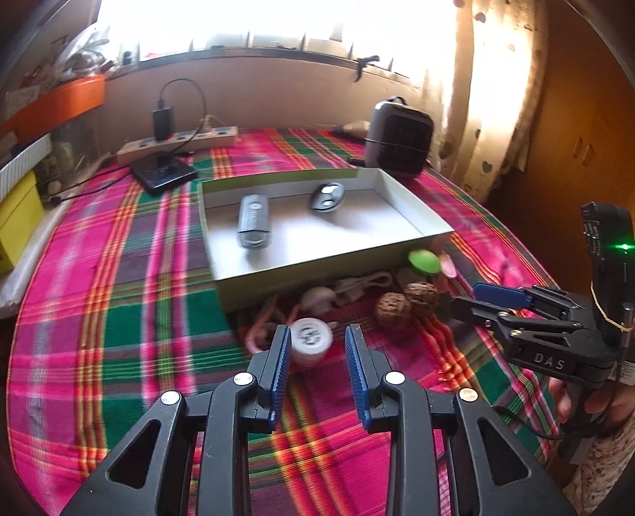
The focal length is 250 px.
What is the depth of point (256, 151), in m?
0.405
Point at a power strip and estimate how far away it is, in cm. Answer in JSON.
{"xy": [221, 137], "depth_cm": 39.1}
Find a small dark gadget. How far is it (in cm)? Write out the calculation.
Location: (327, 197)
Edges: (311, 197), (344, 197)
Span in pixels = 344 - 311 = 33 px
True span: about 3.8 cm
Depth = focal length * true span / span in pixels = 250 * 3.8 / 33 = 28.8 cm
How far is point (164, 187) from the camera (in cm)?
27.1
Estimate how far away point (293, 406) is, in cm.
13.2
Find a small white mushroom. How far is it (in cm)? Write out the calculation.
Location: (318, 300)
Edges: (305, 292), (331, 307)
Span in pixels = sqrt((331 - 305)^2 + (307 - 292)^2) = 30 px
True span: about 2.1 cm
Depth = focal length * true span / span in pixels = 250 * 2.1 / 30 = 17.5 cm
